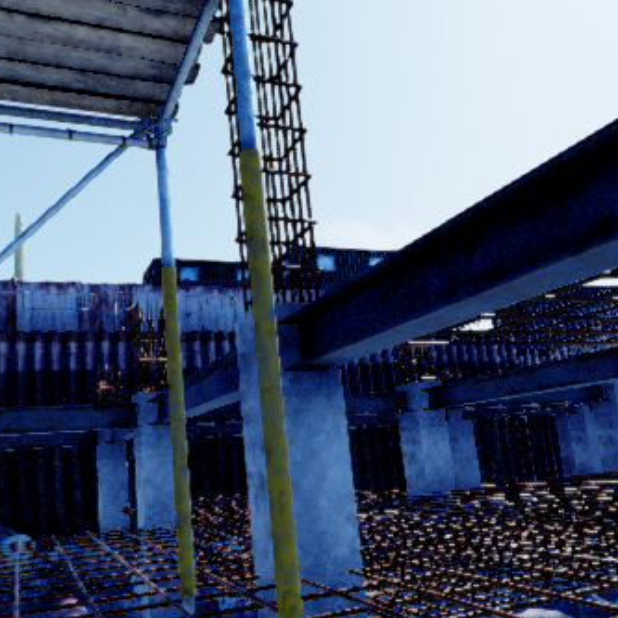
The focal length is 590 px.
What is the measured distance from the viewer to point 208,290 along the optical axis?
22.7 meters

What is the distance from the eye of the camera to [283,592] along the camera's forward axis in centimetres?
209

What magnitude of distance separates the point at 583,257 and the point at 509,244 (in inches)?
18.1

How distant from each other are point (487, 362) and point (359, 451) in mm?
6960

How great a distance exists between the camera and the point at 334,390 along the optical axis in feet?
14.8

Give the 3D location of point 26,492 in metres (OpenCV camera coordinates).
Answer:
(-8.16, 5.34, 15.95)

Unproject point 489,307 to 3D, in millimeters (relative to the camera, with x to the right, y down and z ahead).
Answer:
(826, 9, 2912)

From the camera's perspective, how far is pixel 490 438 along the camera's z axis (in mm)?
23965

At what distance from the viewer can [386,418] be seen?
16.8 metres

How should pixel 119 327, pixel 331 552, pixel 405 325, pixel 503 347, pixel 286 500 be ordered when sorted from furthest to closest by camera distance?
pixel 503 347
pixel 119 327
pixel 331 552
pixel 405 325
pixel 286 500

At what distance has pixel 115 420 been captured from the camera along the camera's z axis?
870cm

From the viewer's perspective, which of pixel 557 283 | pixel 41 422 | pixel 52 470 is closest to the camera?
pixel 557 283

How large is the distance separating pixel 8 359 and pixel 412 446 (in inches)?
485

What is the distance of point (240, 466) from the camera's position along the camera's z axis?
19096 millimetres

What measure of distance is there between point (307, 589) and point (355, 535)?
53cm

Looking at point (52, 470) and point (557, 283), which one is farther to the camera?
point (52, 470)

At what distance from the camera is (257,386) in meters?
4.49

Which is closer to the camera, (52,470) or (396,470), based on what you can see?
(52,470)

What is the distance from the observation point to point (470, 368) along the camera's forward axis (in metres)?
24.4

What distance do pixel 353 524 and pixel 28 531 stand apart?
49.1 ft

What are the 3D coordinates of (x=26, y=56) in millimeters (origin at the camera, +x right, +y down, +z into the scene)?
(-1578, -1389, 3264)

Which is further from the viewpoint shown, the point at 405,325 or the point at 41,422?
the point at 41,422

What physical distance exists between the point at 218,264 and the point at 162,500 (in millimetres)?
20968
